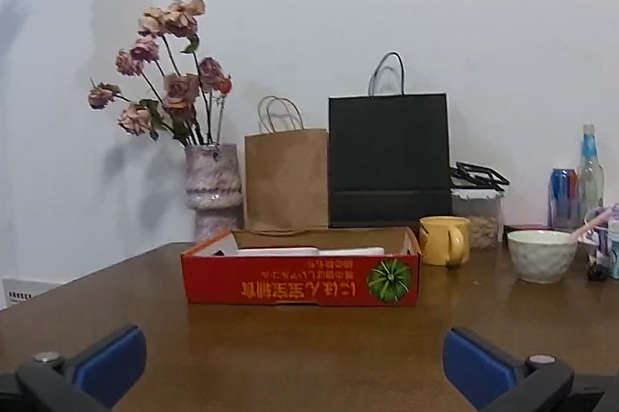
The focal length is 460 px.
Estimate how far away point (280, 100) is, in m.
1.08
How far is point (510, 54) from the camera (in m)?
0.93
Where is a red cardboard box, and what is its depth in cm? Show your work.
Location: (217, 273)
Edges: (182, 269), (419, 266)
Apparent span = sqrt((419 - 182)^2 + (269 - 266)^2) = 237 px
Real span: about 32.5 cm
Distance from the camera = focal length * real span / apparent span = 460 * 32.5 / 237 = 63.1 cm
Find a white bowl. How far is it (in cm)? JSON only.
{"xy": [540, 254], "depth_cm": 62.2}
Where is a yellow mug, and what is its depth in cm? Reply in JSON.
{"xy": [444, 237], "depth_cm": 79.2}
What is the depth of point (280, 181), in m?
1.05
